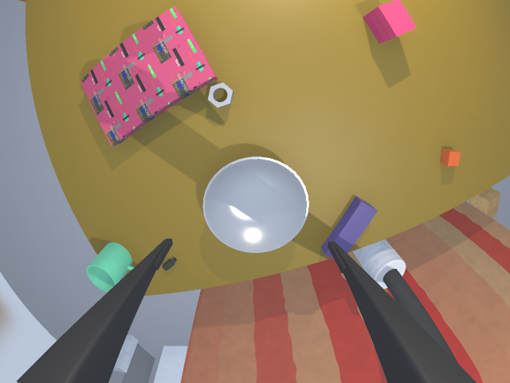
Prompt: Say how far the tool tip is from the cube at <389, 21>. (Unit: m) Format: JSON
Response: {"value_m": 0.347}

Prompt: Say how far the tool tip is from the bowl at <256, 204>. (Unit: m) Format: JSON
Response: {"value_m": 0.228}

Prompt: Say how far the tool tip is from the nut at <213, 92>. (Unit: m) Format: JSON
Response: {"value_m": 0.237}

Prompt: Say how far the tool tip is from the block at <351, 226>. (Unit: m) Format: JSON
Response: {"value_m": 0.284}

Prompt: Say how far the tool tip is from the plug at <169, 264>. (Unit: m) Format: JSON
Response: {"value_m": 0.331}

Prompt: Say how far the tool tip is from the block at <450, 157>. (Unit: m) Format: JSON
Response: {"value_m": 0.438}

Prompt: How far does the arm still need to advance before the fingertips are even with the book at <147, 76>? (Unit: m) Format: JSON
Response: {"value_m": 0.188}

